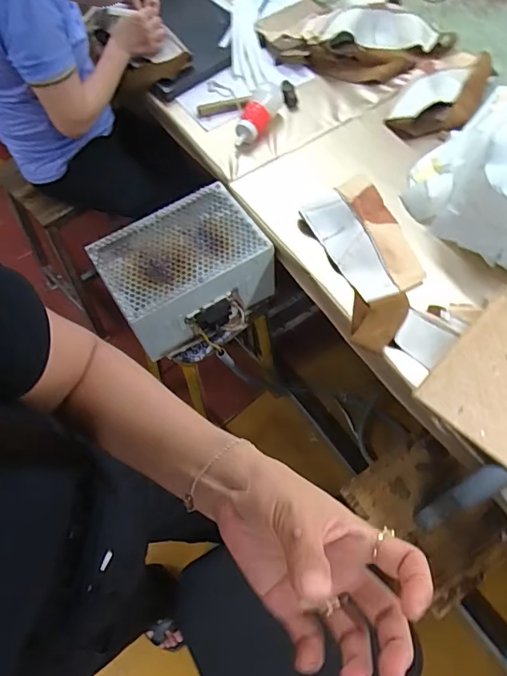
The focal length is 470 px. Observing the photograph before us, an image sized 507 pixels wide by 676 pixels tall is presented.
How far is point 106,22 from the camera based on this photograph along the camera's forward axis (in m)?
1.08

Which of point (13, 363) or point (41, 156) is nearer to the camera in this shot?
point (13, 363)

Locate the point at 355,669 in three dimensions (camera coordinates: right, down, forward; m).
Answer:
(0.053, 0.173, 0.231)

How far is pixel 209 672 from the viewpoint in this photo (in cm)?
78.3

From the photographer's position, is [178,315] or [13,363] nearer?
[13,363]

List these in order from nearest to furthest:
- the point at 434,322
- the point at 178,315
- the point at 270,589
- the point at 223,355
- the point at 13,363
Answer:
the point at 270,589 → the point at 13,363 → the point at 434,322 → the point at 178,315 → the point at 223,355

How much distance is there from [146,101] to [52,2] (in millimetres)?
264

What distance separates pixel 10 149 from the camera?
1075mm

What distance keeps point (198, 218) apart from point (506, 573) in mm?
1241

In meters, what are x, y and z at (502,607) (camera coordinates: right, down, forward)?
(0.679, 0.735, 1.215)

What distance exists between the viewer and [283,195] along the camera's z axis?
920 mm

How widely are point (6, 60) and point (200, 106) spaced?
0.37 metres

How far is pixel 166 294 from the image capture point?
32.97 inches

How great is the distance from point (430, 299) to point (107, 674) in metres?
1.18

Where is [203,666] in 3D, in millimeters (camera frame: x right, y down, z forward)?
(-88, 583, 790)

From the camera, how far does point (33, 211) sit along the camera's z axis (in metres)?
1.22

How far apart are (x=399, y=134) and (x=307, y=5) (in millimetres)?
478

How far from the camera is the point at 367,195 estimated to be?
2.817ft

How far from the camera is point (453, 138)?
921 millimetres

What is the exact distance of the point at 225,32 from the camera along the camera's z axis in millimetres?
1148

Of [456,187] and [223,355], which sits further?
[223,355]

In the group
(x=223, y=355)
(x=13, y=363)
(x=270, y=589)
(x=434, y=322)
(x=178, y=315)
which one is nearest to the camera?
(x=270, y=589)

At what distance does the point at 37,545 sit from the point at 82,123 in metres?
0.90
